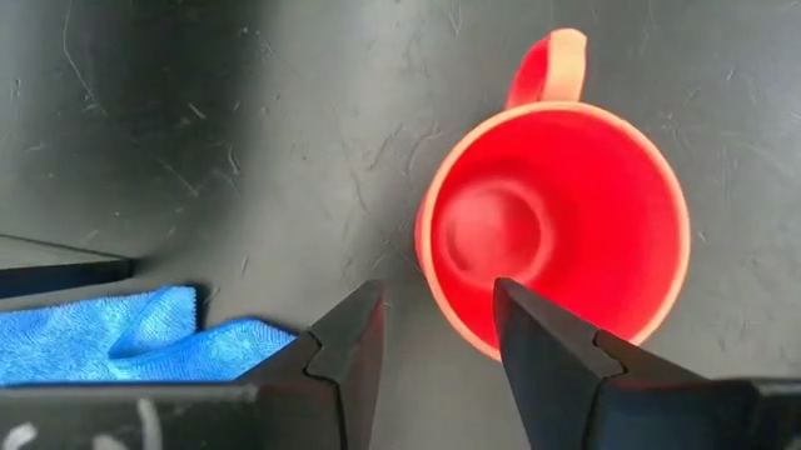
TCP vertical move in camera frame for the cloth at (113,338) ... down
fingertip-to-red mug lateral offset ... 6.0 centimetres to the right
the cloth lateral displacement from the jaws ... 15.3 centimetres to the left
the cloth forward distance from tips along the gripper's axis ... 7.0 centimetres
